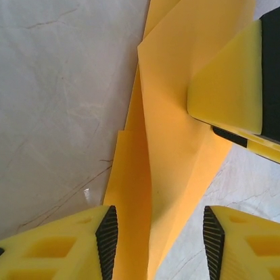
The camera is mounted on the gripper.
### Figure out the three-component gripper-frame offset to the paper located at [182, 131]. Use centimeters. Roughly is fine.
Reaching the paper located at [182, 131] means the fingers travel 1 centimeter right, 1 centimeter up and 4 centimeters forward.

